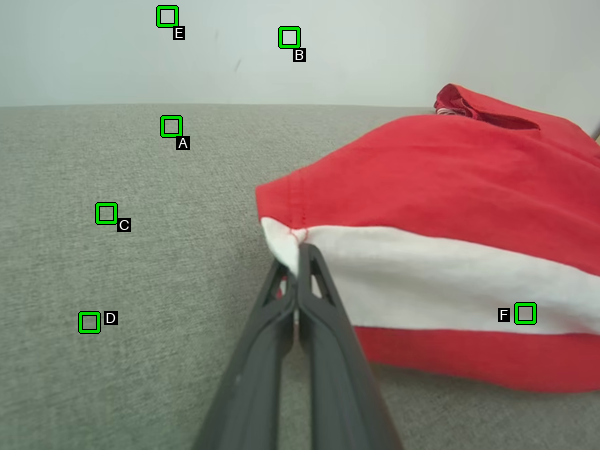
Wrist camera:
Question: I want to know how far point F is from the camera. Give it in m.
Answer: Around 0.127 m.

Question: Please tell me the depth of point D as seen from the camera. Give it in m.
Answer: Around 0.123 m.

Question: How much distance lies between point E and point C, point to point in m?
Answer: Around 0.346 m.

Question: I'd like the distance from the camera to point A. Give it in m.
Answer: Around 0.262 m.

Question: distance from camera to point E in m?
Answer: Around 0.399 m.

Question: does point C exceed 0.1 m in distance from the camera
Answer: Yes.

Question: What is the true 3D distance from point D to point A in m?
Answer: Around 0.181 m.

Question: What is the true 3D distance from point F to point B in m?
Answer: Around 0.481 m.

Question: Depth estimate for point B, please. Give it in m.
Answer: Around 0.485 m.

